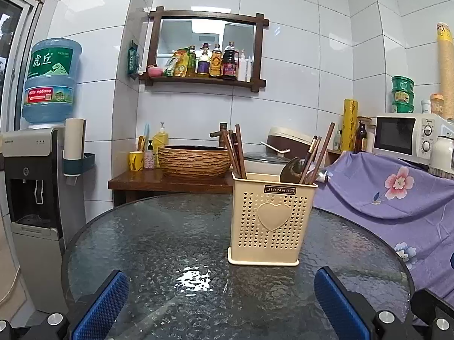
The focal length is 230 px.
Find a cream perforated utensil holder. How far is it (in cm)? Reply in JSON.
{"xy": [271, 211], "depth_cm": 37.1}
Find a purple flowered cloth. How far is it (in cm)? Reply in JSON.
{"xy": [403, 197], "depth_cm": 73.7}
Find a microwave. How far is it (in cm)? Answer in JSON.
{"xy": [405, 136], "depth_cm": 83.4}
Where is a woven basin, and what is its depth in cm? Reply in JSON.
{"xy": [187, 161], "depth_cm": 100.5}
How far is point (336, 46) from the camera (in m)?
1.25
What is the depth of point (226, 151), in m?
1.07
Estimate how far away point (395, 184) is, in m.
0.81
